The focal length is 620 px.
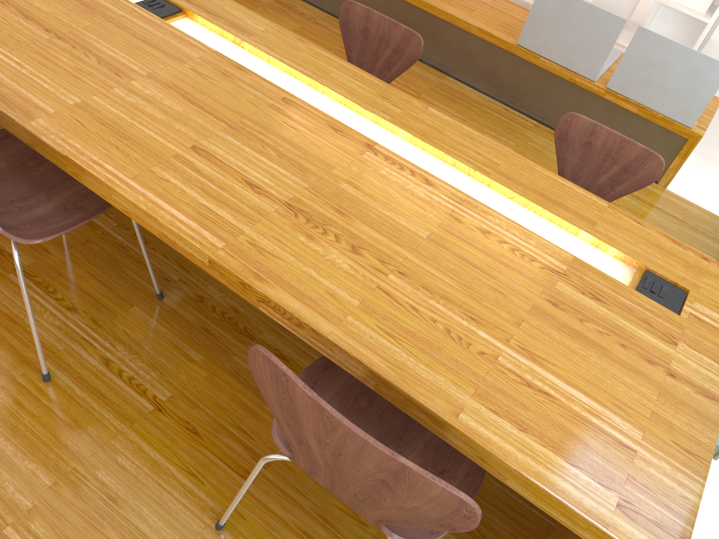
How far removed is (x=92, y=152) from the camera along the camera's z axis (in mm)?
1198

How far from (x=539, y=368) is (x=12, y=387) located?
1.21 m

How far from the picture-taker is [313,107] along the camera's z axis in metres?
1.46

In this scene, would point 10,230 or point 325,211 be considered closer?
point 325,211

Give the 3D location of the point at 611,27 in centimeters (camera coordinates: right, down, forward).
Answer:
(122, -117, 301)

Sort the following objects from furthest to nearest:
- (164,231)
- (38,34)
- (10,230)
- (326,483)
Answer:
(38,34) > (10,230) > (164,231) > (326,483)

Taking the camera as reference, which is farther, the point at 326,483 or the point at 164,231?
the point at 164,231

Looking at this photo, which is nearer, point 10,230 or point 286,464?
point 10,230

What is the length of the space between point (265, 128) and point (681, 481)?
1028 mm

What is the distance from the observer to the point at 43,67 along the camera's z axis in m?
1.35

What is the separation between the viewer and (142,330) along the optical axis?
1.66 meters

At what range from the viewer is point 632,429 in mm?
1003

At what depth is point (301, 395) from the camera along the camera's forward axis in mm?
839

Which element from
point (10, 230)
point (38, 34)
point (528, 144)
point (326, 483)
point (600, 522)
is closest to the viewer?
point (600, 522)

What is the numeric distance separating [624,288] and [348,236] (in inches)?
22.0

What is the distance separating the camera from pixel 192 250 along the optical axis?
3.62 ft

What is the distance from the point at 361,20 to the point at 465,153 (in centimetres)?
125

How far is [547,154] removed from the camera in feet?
10.7

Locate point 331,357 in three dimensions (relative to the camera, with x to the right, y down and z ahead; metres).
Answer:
(-0.05, 0.15, 1.03)

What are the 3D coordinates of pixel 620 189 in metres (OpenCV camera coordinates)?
(0.92, -0.28, 2.20)

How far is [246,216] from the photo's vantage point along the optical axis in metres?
1.16

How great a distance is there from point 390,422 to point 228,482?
0.47m

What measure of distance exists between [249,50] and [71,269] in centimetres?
79
